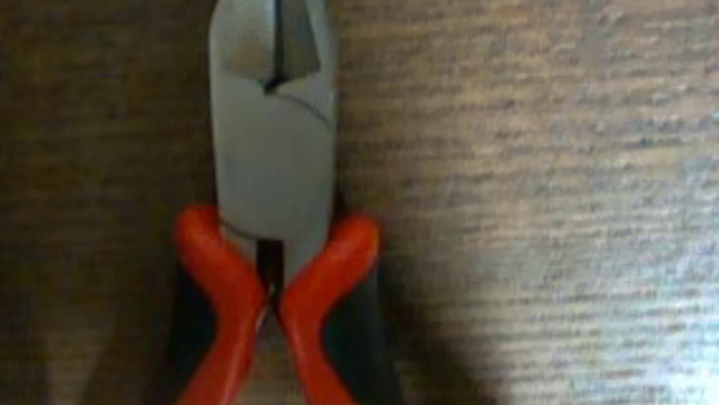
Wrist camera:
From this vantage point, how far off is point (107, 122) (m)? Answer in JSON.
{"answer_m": 0.093}

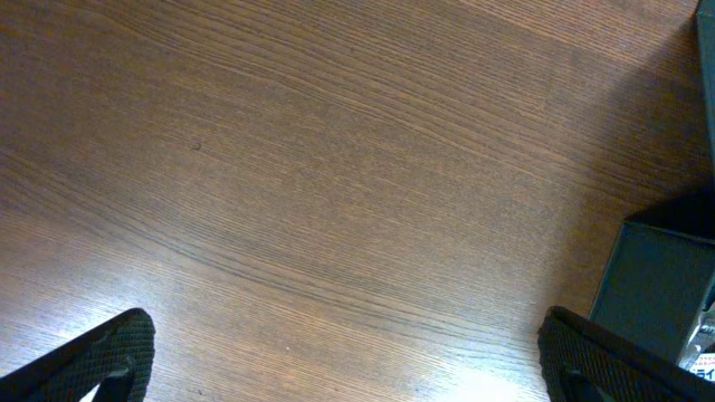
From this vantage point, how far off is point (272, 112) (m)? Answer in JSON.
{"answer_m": 0.294}

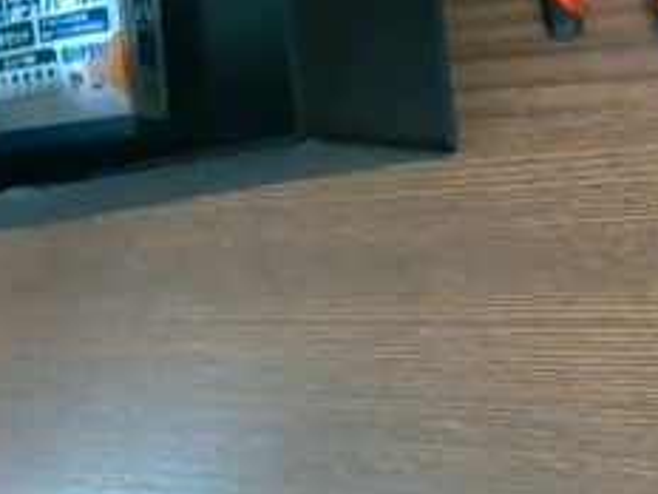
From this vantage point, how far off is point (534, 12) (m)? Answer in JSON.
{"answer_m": 0.290}

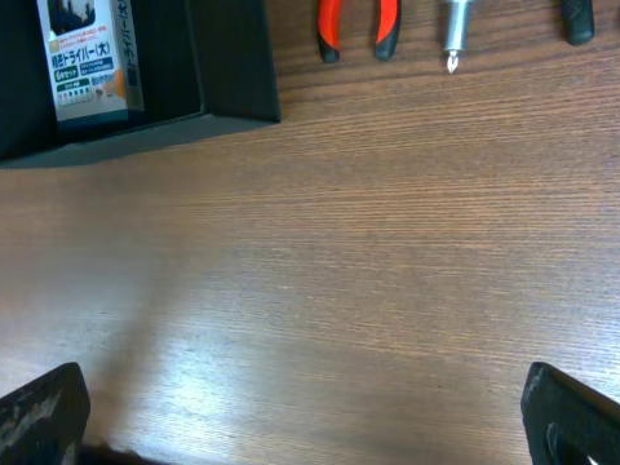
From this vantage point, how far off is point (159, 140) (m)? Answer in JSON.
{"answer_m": 0.294}

